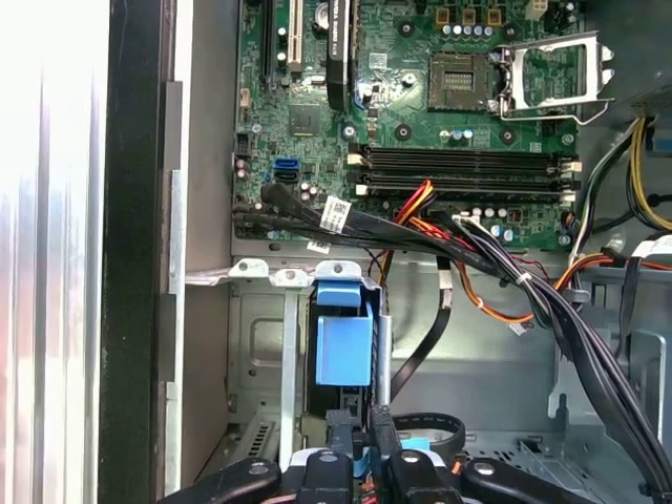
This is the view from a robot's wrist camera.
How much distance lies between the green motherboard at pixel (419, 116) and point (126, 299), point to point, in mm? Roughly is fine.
around 235 millimeters

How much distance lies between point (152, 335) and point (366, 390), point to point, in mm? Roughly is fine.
around 84 millimeters

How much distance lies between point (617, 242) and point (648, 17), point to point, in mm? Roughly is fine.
around 146 millimeters

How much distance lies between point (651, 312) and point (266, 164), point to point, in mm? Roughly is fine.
around 251 millimeters

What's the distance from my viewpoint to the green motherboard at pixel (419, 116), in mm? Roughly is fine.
around 298 millimeters

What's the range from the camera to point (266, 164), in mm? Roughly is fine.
around 299 millimeters

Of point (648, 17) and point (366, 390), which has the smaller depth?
point (366, 390)

